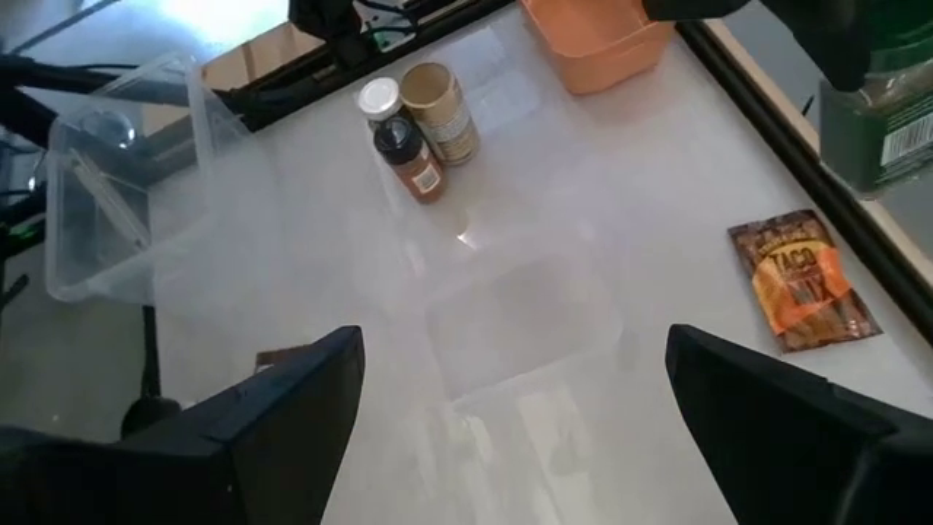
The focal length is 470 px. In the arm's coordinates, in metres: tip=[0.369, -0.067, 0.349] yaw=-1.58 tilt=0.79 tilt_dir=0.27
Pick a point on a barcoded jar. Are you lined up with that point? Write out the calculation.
Barcoded jar: at (400, 143)
Spot straight below the gripper: (590, 430)
Offset right in the image ≈ -0.155 m
Offset up in the image ≈ 0.261 m
Image right, in the arm's axes = (cos(yaw), sin(yaw)) = (cos(-1.58), sin(-1.58)) = (-0.009, -1.000)
Image up, in the arm's axes = (-sin(yaw), cos(yaw)) = (1.000, -0.009)
Move = offset right × image right + offset up × image up = -0.155 × (-0.009, -1.000) + 0.261 × (1.000, -0.009) = (0.262, 0.153) m
Goal = tip + move = (0.369, -0.067) + (0.262, 0.153) = (0.631, 0.086) m
Distance to move = √(0.262² + 0.153²) = 0.303 m
Lined up (within 0.02 m)? 0.303 ≥ 0.02, so no
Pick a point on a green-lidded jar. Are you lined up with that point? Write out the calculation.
Green-lidded jar: at (876, 118)
Spot straight below the gripper: (590, 430)
Offset right in the image ≈ 0.159 m
Offset up in the image ≈ 0.131 m
Image right, in the arm's axes = (cos(yaw), sin(yaw)) = (cos(-1.58), sin(-1.58)) = (-0.009, -1.000)
Image up, in the arm's axes = (-sin(yaw), cos(yaw)) = (1.000, -0.009)
Move = offset right × image right + offset up × image up = 0.159 × (-0.009, -1.000) + 0.131 × (1.000, -0.009) = (0.130, -0.160) m
Goal = tip + move = (0.369, -0.067) + (0.130, -0.160) = (0.499, -0.227) m
Distance to move = √(0.130² + (-0.160)²) = 0.206 m
Lined up (within 0.02 m)? 0.206 ≥ 0.02, so no
